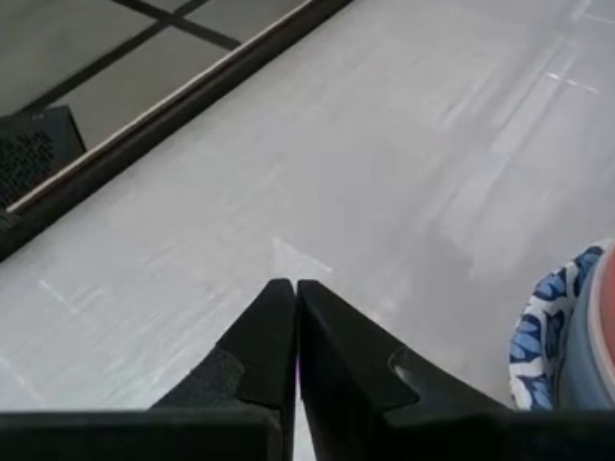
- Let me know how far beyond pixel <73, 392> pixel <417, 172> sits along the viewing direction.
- Roughly 11.4 centimetres.
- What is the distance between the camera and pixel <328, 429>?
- It's about 8.1 centimetres away.
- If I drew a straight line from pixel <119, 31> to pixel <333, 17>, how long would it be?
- approx 146.8 centimetres
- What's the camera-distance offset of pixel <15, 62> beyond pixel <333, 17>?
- Something like 108.9 centimetres.
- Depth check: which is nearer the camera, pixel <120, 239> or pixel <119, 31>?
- Pixel <120, 239> is nearer the lens.
